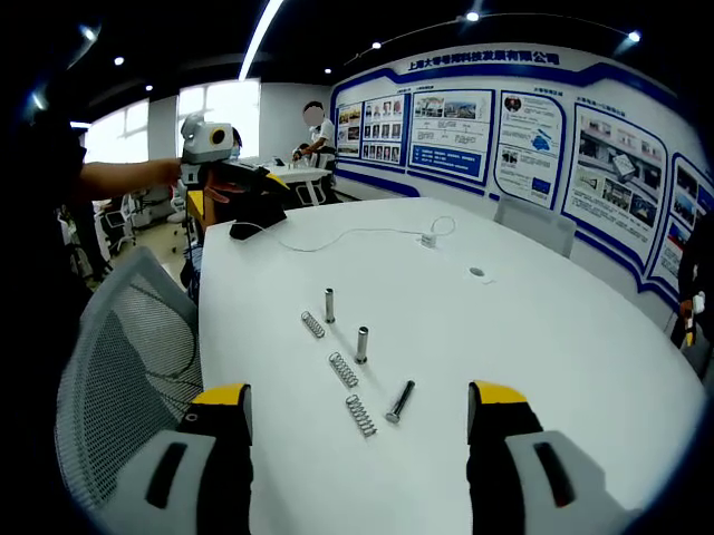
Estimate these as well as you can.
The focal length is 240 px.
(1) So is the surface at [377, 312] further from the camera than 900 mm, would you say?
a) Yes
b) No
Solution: b
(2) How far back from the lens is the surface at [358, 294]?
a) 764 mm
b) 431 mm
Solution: b
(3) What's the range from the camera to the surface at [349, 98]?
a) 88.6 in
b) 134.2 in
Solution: b
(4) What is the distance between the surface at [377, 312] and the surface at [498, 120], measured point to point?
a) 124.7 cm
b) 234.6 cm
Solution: b
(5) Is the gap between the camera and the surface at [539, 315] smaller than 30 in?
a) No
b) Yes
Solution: b
